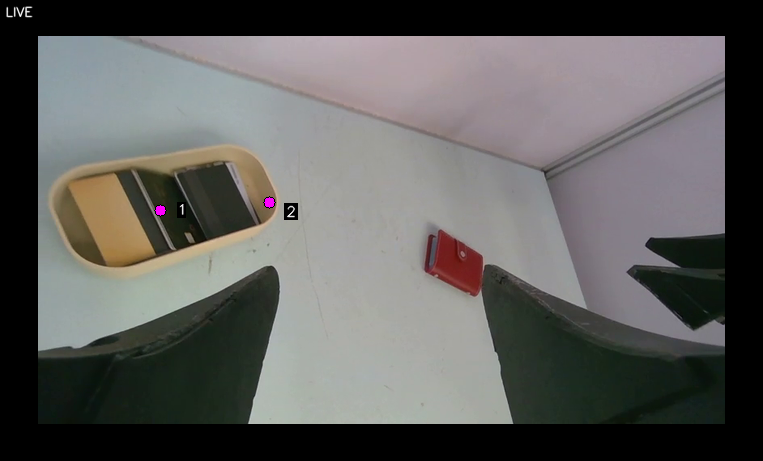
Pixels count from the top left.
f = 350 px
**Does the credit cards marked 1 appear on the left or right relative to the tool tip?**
left

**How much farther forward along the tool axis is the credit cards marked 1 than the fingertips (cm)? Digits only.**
14.5

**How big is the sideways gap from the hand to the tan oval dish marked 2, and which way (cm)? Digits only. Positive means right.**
-12.7

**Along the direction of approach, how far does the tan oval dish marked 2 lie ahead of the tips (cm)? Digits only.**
19.5

